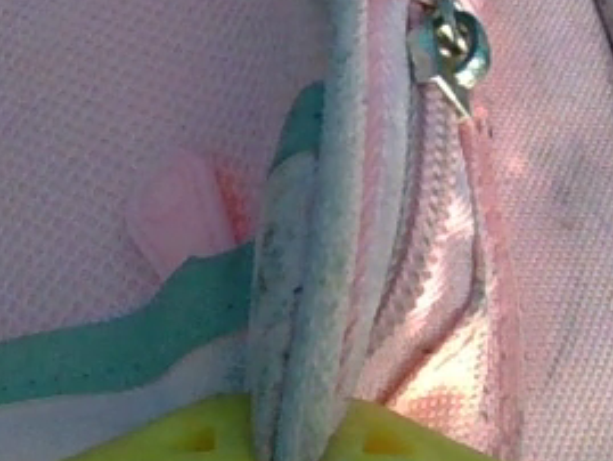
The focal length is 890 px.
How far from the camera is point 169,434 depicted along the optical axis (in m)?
0.083

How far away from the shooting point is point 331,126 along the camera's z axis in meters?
0.085

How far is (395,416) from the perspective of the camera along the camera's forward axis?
3.47 inches

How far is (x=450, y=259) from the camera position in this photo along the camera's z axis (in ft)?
0.316

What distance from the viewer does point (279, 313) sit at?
8.2cm

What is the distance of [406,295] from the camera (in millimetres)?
90

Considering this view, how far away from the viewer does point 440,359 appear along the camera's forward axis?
0.315 ft

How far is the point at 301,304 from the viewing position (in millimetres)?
80

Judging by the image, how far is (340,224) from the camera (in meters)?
0.080

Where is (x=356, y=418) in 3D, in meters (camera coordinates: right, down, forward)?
(0.005, 0.018, 0.087)
